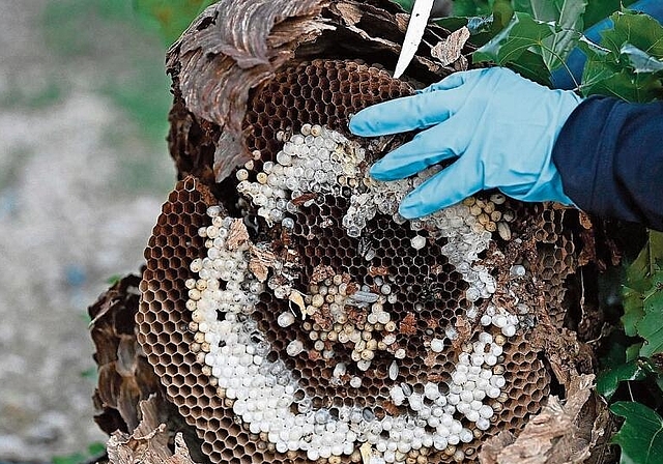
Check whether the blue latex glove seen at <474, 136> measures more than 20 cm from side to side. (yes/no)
No

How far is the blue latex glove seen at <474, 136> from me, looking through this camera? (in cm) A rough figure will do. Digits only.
109

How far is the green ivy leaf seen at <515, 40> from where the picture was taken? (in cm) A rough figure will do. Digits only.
106

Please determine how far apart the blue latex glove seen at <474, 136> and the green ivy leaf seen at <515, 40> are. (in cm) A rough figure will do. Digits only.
9

